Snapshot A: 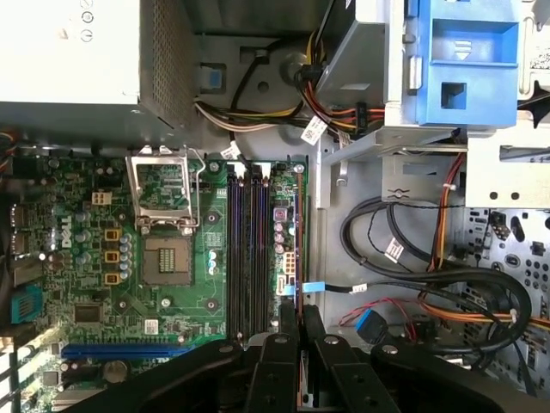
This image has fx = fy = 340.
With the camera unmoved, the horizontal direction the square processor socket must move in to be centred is right.
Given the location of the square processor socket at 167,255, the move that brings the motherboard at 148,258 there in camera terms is 15 millimetres to the right, 2 millimetres up and 3 millimetres forward.
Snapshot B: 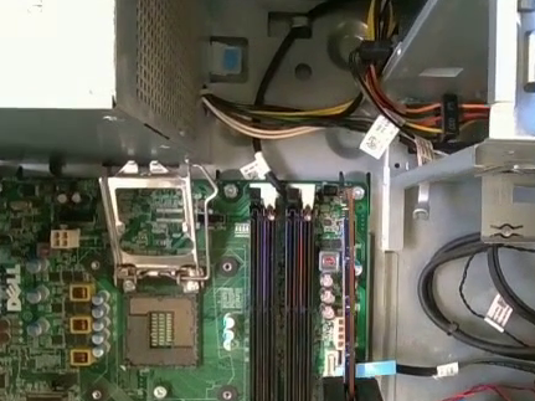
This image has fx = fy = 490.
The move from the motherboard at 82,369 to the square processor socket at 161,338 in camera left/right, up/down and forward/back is 46 millimetres to the right, 18 millimetres up and 0 millimetres back.
